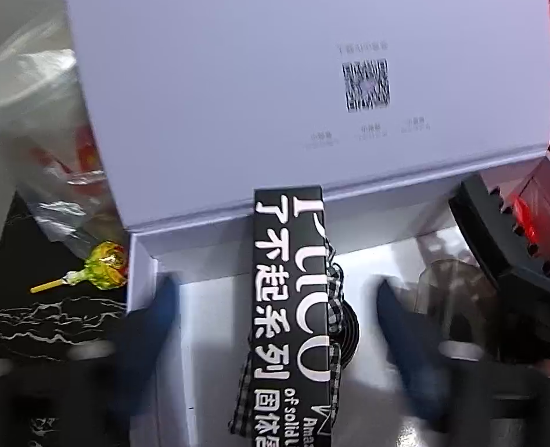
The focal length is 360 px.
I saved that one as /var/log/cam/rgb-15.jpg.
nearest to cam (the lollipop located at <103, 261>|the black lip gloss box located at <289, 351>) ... black lip gloss box
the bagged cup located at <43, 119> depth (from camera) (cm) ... 12
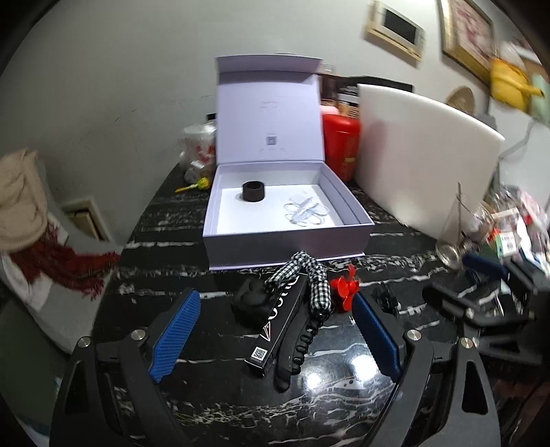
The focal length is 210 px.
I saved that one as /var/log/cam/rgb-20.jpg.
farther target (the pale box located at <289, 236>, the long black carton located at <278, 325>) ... pale box
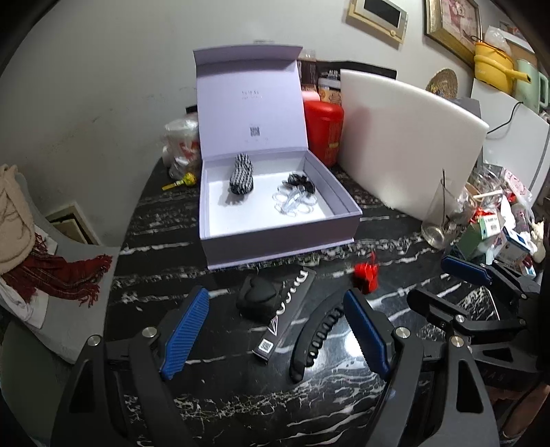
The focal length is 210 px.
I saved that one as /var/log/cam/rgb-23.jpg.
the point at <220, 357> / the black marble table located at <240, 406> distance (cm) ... 6
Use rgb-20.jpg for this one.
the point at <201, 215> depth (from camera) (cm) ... 37
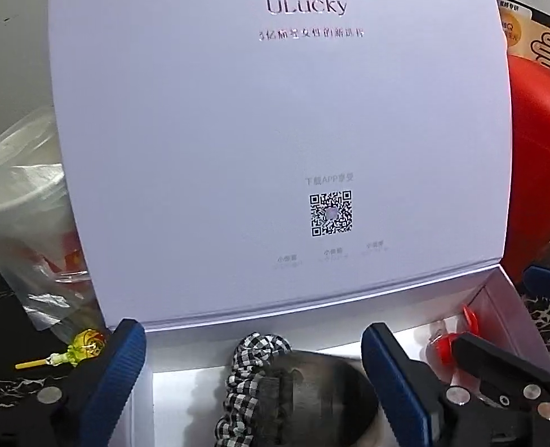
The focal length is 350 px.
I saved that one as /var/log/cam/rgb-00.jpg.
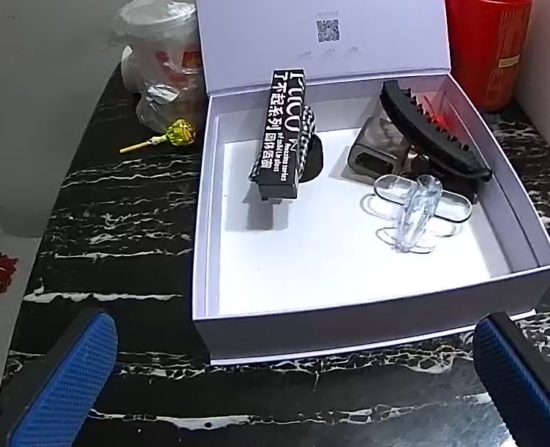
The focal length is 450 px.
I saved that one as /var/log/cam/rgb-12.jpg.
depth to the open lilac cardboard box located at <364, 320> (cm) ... 25
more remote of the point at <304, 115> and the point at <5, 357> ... point at <5, 357>
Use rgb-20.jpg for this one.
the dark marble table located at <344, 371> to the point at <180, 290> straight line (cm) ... 21
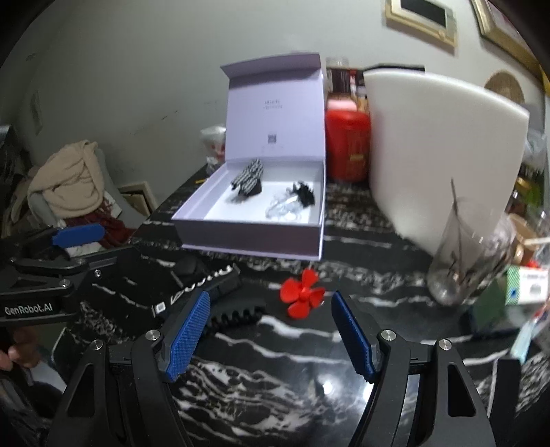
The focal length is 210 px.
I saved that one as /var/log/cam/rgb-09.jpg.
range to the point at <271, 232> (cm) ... 27
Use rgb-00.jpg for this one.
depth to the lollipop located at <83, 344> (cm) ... 18
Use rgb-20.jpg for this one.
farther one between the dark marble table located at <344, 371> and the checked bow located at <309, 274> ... checked bow
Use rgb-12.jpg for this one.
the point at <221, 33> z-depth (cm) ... 37
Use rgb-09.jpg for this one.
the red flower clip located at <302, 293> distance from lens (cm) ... 22
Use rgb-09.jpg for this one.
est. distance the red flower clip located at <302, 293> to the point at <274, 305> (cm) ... 4
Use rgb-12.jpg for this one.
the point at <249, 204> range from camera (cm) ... 37
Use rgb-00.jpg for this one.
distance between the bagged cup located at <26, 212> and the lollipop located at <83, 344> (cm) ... 10
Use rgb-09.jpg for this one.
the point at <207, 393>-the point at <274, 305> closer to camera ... point at <207, 393>
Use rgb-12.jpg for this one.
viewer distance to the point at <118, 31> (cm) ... 37
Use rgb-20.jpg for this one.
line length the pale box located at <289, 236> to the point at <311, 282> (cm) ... 6
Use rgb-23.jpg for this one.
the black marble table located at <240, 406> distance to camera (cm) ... 16
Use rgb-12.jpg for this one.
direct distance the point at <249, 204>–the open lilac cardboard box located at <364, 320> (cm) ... 16
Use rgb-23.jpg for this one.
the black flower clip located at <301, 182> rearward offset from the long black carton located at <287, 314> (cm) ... 18
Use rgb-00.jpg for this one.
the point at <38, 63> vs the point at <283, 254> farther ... point at <38, 63>
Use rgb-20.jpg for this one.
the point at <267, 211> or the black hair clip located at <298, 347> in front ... black hair clip located at <298, 347>
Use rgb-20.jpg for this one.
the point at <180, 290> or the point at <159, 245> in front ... point at <180, 290>
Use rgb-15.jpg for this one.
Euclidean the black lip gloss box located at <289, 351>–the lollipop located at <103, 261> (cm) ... 13
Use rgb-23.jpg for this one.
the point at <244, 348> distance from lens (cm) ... 21
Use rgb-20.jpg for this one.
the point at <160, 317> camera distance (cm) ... 8
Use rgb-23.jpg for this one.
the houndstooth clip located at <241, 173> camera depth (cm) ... 36
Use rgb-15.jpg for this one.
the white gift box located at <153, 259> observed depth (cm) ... 17
